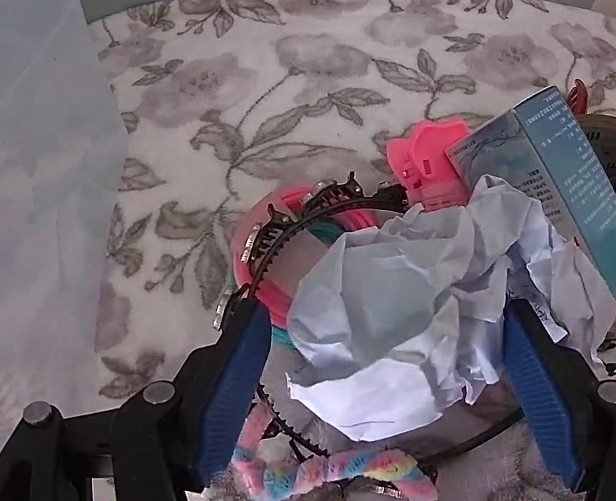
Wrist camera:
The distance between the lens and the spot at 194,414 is 3 in.
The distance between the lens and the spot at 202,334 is 8 in.
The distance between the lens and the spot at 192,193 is 9 in.
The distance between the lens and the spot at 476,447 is 6 in.
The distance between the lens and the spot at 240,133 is 9 in.
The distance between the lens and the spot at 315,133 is 9 in.
